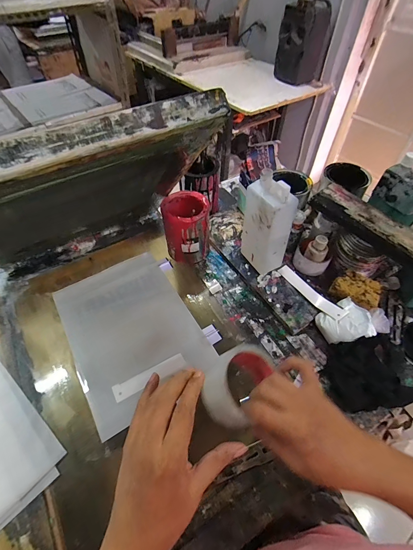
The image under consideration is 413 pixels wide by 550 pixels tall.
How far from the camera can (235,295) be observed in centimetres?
64.8

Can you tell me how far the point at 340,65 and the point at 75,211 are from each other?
1848mm

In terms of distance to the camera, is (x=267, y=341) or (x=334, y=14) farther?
(x=334, y=14)

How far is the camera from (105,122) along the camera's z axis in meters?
0.271

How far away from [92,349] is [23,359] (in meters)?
0.136

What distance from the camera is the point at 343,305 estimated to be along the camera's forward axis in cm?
58.8

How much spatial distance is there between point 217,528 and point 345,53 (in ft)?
7.311

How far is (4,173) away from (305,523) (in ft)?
2.099

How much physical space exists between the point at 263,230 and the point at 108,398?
1.442 ft

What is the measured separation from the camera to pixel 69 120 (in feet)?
3.638

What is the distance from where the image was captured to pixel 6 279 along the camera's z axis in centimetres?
67.7

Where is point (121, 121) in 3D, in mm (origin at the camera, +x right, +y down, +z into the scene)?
(-85, -154, 276)

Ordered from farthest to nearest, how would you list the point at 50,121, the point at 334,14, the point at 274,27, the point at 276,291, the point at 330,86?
1. the point at 274,27
2. the point at 330,86
3. the point at 334,14
4. the point at 50,121
5. the point at 276,291

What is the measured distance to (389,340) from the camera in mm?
561

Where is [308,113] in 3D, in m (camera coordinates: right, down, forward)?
(0.694, -1.101, 1.885)

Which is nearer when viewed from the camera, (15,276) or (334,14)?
(15,276)

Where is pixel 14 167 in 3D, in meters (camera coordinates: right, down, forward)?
(-0.170, -0.095, 0.245)

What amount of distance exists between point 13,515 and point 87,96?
1.464 meters

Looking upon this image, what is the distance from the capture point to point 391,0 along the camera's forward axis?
1.474 meters

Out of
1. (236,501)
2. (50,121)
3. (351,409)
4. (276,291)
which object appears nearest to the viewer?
(236,501)

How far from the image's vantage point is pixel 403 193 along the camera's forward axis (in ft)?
1.846

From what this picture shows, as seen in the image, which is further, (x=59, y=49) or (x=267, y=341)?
(x=59, y=49)

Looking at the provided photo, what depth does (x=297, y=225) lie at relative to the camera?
0.644 metres
